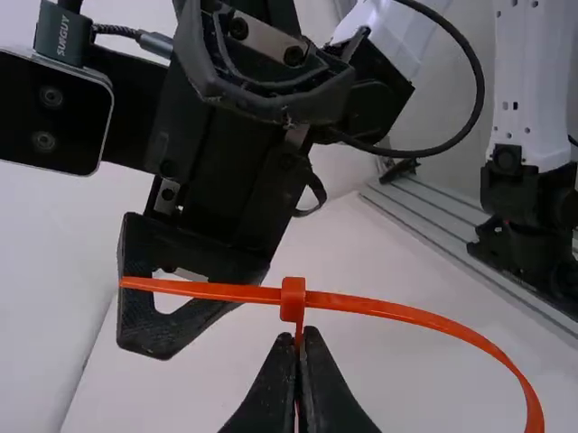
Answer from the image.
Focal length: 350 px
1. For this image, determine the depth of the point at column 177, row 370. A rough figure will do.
~57 cm
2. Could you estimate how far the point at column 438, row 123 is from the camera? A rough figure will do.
~94 cm
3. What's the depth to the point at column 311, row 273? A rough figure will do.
~68 cm
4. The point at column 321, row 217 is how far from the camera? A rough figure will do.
~89 cm
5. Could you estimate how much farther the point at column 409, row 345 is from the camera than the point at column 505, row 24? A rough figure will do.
~13 cm
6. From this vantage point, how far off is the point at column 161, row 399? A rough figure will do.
~52 cm
